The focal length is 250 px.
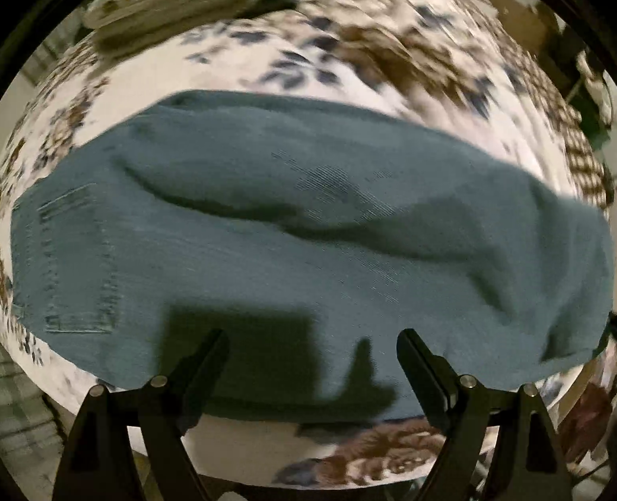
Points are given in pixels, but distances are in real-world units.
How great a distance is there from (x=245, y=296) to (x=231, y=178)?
0.062 m

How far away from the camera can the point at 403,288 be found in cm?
12.0

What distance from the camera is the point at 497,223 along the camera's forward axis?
4.87 inches

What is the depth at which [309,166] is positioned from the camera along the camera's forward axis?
0.121 meters

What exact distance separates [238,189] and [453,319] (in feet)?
0.455

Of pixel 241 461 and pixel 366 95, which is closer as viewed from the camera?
pixel 241 461

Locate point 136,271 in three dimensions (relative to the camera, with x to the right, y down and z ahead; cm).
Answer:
(-10.0, 1.0, 11.6)

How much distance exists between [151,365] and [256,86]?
0.186m

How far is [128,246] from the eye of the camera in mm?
117

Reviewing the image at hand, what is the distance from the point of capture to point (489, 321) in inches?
4.64

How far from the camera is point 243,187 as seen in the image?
0.121m

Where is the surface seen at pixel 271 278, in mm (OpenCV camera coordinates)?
(-18, 14, 119)

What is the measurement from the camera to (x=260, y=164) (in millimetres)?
121

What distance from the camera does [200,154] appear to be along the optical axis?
0.122 meters

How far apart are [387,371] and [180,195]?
14.8 cm

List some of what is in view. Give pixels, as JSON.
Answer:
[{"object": "floral bedspread", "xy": [349, 53]}]
